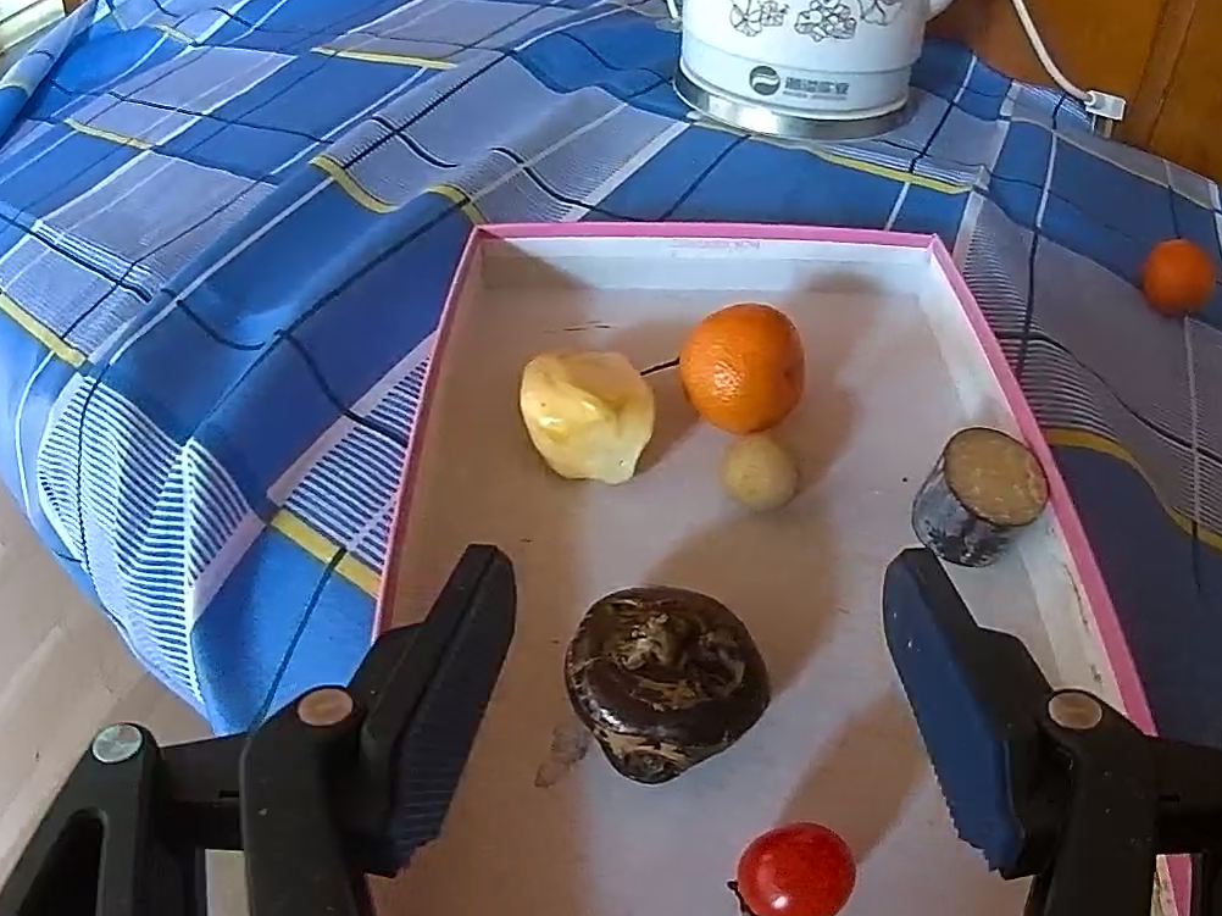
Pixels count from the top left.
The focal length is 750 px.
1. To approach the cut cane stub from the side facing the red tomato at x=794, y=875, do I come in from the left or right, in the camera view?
left
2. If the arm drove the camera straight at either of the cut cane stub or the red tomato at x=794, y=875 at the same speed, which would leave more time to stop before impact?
the cut cane stub
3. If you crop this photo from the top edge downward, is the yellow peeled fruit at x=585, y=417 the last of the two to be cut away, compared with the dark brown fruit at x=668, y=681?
no
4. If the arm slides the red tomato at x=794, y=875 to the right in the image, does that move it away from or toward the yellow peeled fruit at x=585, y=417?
away from
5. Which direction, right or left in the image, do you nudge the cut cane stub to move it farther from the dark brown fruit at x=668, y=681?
right
